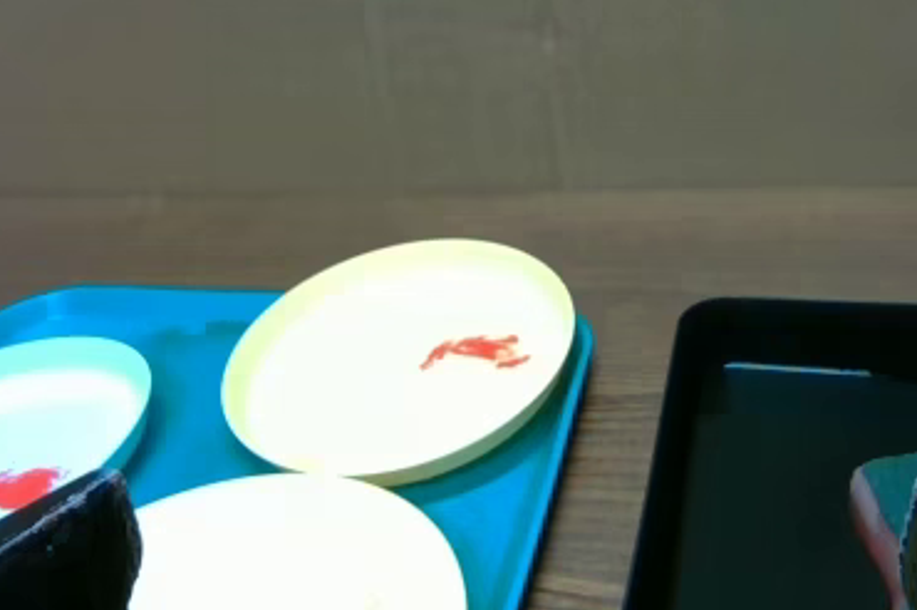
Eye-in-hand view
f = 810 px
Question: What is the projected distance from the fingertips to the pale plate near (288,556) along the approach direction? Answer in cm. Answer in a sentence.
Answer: To be level with the pale plate near (288,556), the gripper must still advance 16.9 centimetres.

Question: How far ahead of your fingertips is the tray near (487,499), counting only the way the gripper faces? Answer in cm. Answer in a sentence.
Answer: The fingertips would draw even with the tray near (487,499) after a forward move of 19.3 centimetres.

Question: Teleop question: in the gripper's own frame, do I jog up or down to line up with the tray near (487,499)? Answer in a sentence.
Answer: In the tool frame, pointing straight at the tray near (487,499) requires the gripper to move down.

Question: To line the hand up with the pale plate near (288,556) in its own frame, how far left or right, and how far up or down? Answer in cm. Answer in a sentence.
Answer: To center the pale plate near (288,556) on the tool axis, the gripper moves 9.4 centimetres left and 18.9 centimetres down.

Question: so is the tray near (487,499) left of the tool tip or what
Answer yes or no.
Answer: yes

